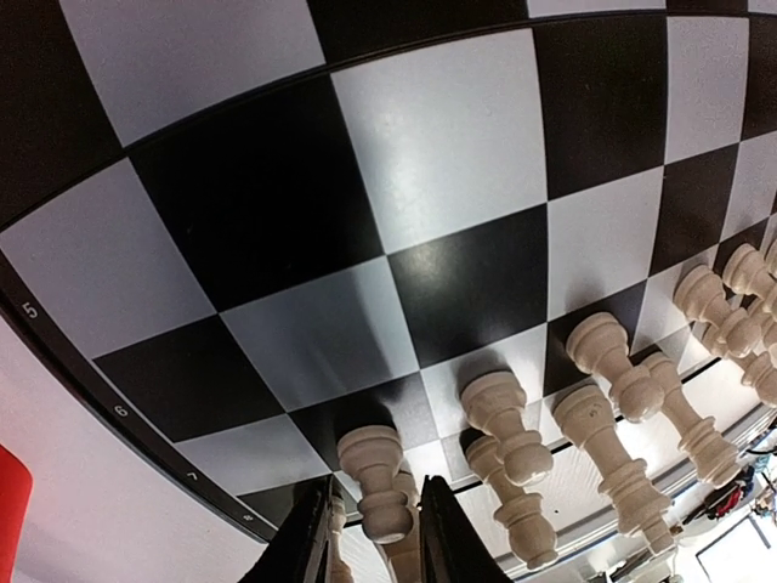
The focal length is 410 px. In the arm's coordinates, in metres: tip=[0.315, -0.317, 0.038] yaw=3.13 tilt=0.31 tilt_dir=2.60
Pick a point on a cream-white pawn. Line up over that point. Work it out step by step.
Cream-white pawn: pixel (494, 397)
Where the gripper would land: (376, 498)
Gap right in the image ≈ 0.030 m
Gap up in the image ≈ 0.023 m
Image right, in the arm's axes = (cos(yaw), sin(yaw)) = (cos(3.13), sin(3.13)) = (-1.000, 0.012)
Image up, in the arm's axes = (-sin(yaw), cos(yaw)) = (-0.012, -1.000)
Move = gap right * image right + gap up * image up = 0.030 * (-1.000, 0.012) + 0.023 * (-0.012, -1.000) = (-0.030, -0.023) m
Target = tip + move = (0.315, -0.317) + (-0.030, -0.023) = (0.285, -0.340) m
Distance to move = sqrt((-0.030)^2 + (-0.023)^2) = 0.038 m
Lined up before the move (within 0.02 m)? 0.038 >= 0.02, so no
